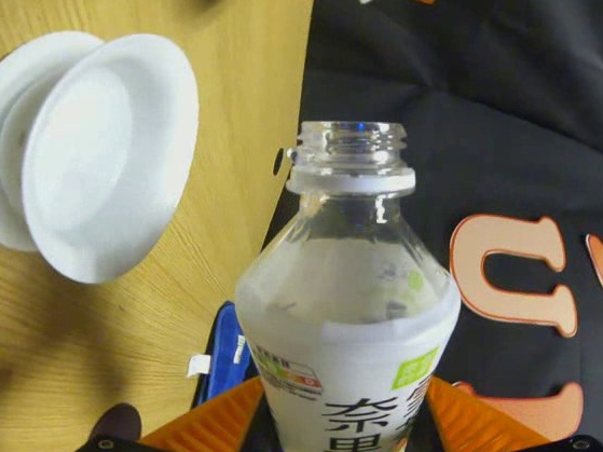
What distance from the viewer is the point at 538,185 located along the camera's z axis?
662 mm

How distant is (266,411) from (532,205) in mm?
750

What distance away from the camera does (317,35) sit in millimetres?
754

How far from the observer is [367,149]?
0.08 meters

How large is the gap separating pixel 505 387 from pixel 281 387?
1.778 feet

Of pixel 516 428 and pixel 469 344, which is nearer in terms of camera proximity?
pixel 516 428

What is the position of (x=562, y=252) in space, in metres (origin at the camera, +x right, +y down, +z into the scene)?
(0.544, 0.066, 0.581)

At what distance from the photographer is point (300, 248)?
8.5 centimetres

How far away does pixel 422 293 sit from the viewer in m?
0.08

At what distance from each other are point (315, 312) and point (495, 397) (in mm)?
546

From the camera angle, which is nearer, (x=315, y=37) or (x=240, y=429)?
(x=240, y=429)

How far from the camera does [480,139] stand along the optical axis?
0.70 m

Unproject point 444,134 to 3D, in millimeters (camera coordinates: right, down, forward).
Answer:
(316, -235, 707)

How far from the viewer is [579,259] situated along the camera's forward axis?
57.2cm

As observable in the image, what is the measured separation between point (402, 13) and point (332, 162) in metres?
0.85

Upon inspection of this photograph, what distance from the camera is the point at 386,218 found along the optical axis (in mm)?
84
